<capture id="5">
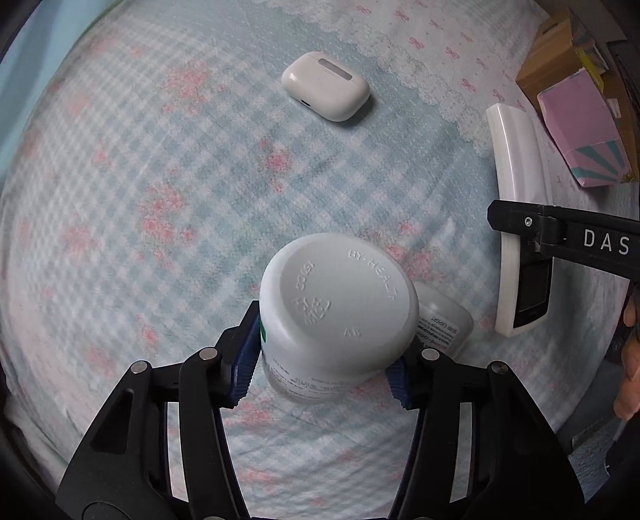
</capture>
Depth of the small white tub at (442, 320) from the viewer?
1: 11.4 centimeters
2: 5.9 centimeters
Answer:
1
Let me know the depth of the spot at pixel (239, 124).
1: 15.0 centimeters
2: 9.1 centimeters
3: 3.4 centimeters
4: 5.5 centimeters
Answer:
1
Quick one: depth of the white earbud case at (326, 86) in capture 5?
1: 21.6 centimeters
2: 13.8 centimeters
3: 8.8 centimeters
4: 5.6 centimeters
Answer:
2
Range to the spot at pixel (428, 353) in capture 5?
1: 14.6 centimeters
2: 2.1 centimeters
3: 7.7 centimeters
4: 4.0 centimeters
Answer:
3
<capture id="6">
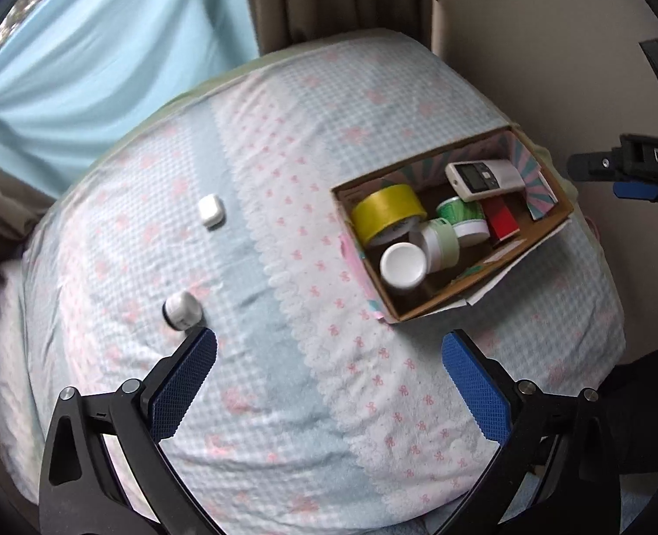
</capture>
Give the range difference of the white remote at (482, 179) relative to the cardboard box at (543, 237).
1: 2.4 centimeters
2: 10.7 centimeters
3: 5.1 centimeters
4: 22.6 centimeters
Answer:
3
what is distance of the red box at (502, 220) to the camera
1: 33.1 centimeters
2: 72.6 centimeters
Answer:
1
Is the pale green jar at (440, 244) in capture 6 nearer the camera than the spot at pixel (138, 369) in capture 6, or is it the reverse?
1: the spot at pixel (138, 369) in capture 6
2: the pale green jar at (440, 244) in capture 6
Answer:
2
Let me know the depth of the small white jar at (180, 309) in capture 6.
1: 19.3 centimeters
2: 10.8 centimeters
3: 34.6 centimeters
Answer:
3
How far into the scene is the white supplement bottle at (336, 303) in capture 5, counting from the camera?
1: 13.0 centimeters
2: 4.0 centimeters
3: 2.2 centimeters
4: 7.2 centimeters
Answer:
4
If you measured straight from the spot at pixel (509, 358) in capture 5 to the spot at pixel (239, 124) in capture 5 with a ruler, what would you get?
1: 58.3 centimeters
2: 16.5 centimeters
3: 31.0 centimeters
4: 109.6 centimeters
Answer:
3
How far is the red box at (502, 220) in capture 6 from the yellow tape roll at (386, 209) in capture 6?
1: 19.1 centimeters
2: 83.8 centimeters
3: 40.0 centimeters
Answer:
1
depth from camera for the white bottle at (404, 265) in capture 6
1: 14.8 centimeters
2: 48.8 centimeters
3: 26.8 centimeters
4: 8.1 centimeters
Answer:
3
